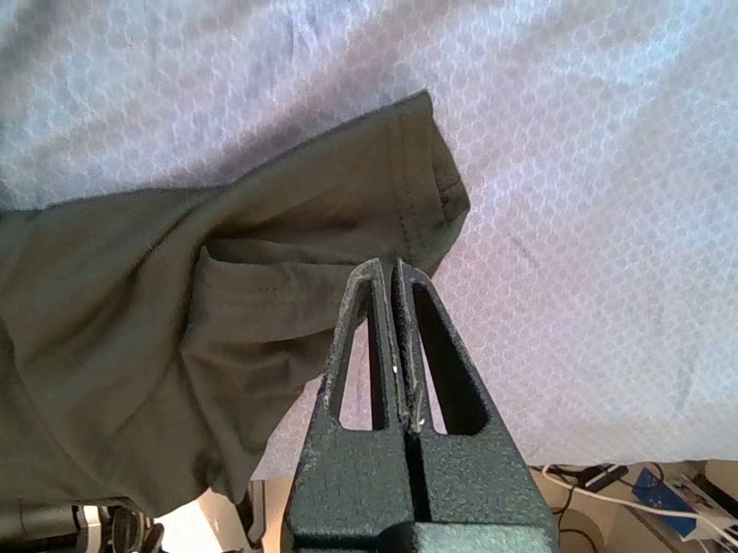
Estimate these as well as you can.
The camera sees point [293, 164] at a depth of 19.5 centimetres.
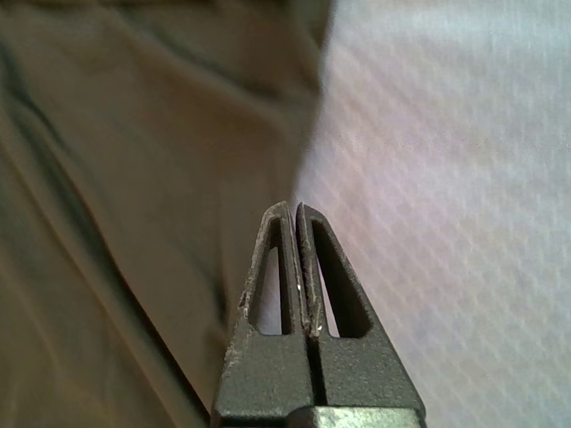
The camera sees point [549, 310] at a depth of 15.4 centimetres.
